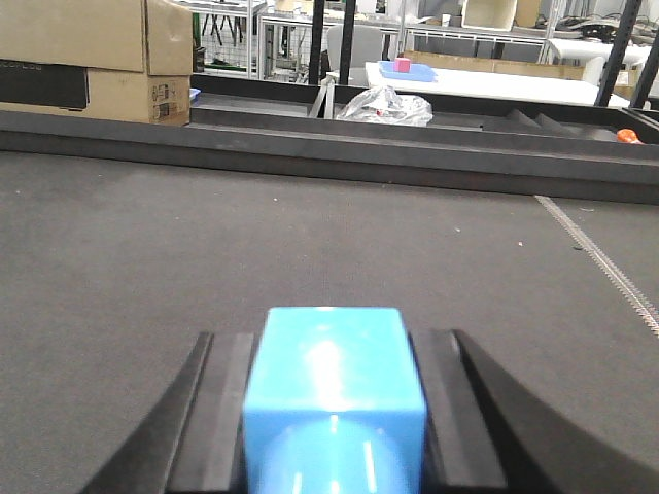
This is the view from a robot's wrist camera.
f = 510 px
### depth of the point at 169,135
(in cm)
92 cm.

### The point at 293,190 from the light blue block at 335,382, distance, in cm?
Roughly 82 cm.

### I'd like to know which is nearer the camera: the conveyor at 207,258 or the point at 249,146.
The conveyor at 207,258 is the nearer one.

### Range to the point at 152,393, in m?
Its depth is about 0.46 m.

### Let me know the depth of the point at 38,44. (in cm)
88 cm.

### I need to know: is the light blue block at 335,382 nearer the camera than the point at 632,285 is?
yes

